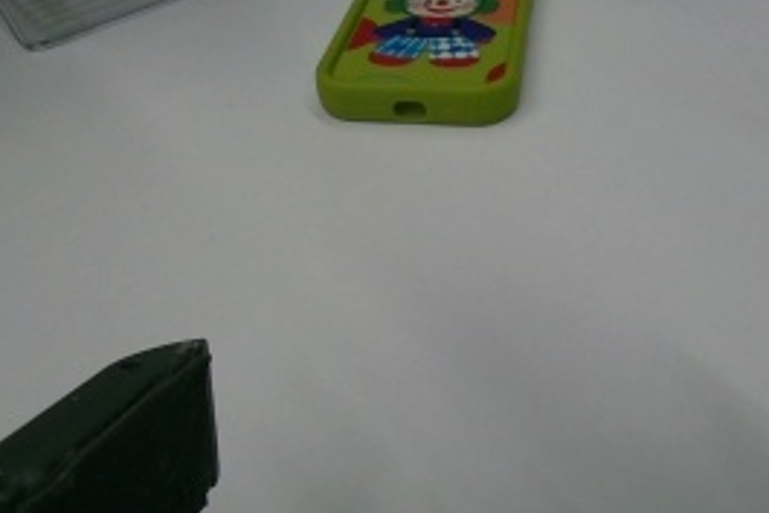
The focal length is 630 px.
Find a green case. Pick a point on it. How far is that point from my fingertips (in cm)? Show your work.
Where the fingertips would meet: at (508, 349), depth: about 11.2 cm
Green case: at (422, 62), depth: about 23.6 cm
Ahead = object depth - fingertip depth = 23.6 - 11.2 = 12.4 cm
Right of the fingertips: about -2.2 cm
Down from the fingertips: about -10.1 cm
Distance = sqrt(ahead^2 + right^2 + down^2) = sqrt(12.4^2 + (-2.2)^2 + (-10.1)^2) = 16.1 cm
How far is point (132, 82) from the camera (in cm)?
26.1
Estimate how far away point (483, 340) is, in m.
0.167
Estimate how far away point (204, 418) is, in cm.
8.2
